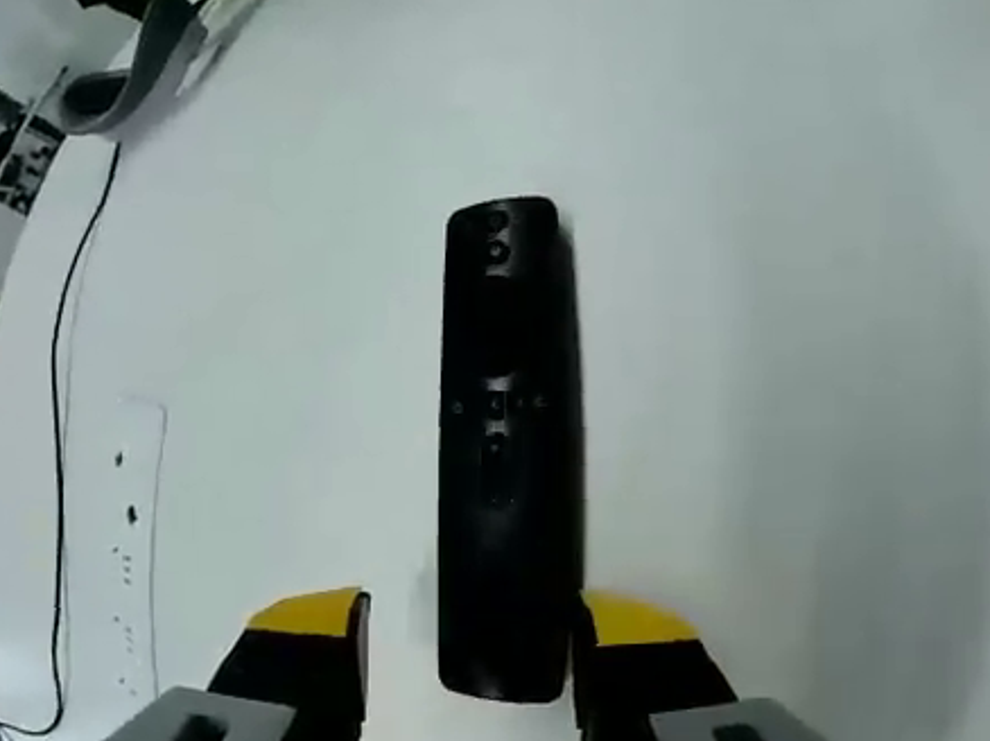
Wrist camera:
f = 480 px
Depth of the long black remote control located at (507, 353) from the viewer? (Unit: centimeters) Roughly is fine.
13 cm
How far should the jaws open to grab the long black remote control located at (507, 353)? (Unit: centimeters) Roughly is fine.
4 cm
